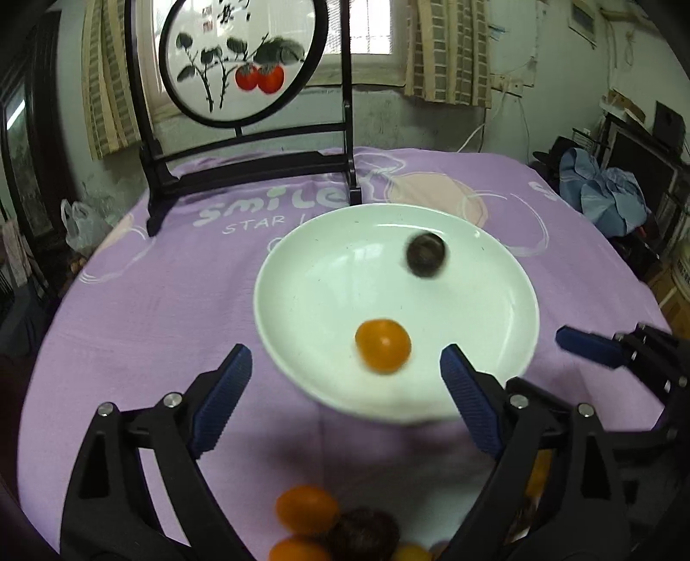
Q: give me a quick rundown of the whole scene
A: A gripper with dark blue pads is open over a surface covered in a purple cloth with white lettering. A pale round plate holds a couple of small round items, and more orange and dark ones sit near the bottom edge. Behind it there's a black-framed ornament, a window with patterned curtains, and some clutter along the sides of the room.
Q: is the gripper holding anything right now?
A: No, it's empty
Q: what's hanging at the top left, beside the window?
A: It's a patterned yellowish curtain.
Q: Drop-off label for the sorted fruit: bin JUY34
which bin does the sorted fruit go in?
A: Bin JUY34
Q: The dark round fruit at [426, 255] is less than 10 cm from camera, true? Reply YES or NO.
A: NO
